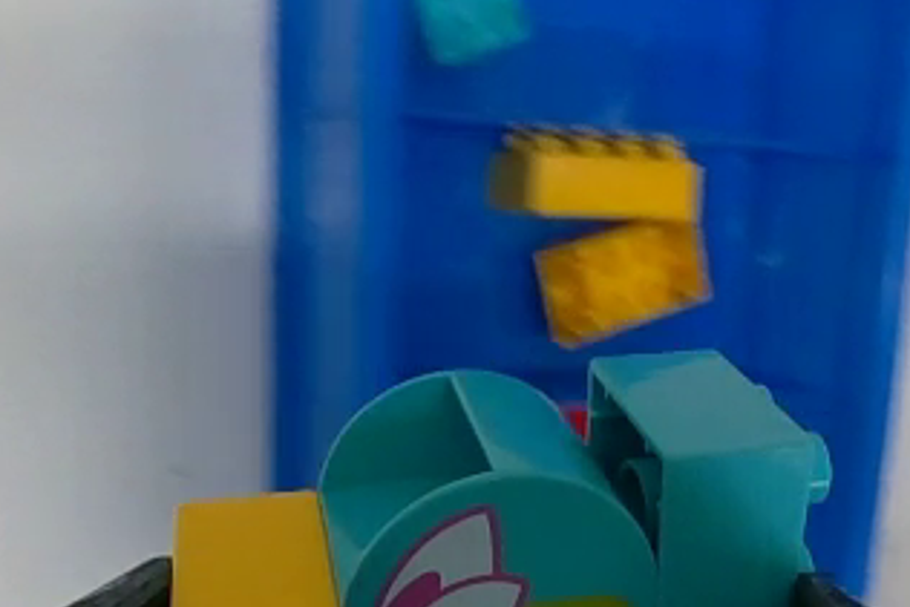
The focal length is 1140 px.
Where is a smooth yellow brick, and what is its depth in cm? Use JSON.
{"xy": [545, 171], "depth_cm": 35.4}
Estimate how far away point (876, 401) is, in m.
0.385
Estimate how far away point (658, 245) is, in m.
0.396
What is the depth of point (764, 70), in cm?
41.7
